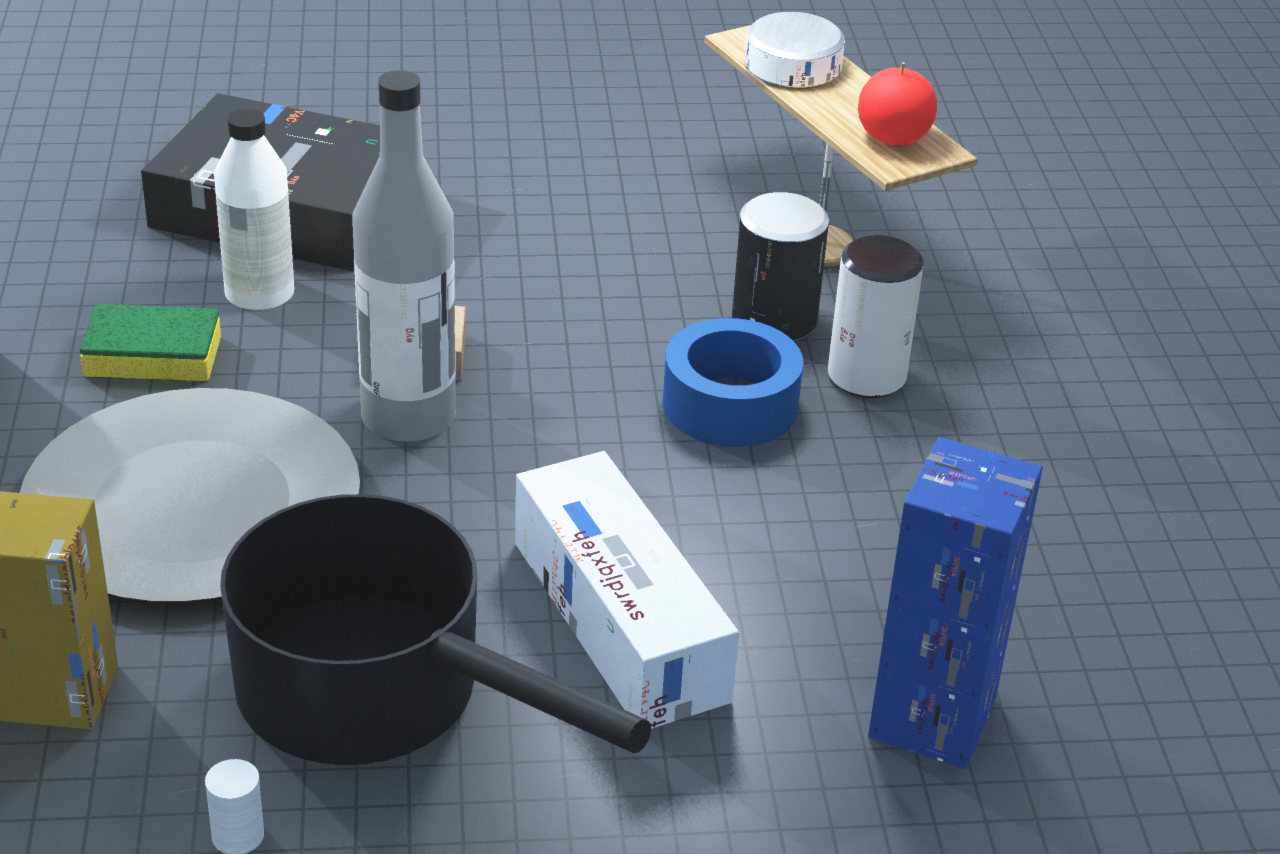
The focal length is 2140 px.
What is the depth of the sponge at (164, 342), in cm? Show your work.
True size ≈ 10.8 cm
Edges: (83, 339), (217, 345)
Apparent size = √((217 - 83)² + (345 - 339)²) = 134 px
Distance = focal length · true size / apparent size = 2140 · 10.8 / 134 = 172.5 cm
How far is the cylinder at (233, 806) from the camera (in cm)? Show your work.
True size ≈ 3.2 cm
Edges: (208, 809), (260, 804)
Apparent size = √((260 - 208)² + (809 - 804)²) = 52 px
Distance = focal length · true size / apparent size = 2140 · 3.2 / 52 = 131.7 cm
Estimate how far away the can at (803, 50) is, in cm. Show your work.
True size ≈ 8.4 cm
Edges: (746, 45), (842, 55)
Apparent size = √((842 - 746)² + (55 - 45)²) = 97 px
Distance = focal length · true size / apparent size = 2140 · 8.4 / 97 = 185.3 cm
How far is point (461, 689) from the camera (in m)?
1.449
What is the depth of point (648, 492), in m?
1.662
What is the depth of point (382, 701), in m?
1.391
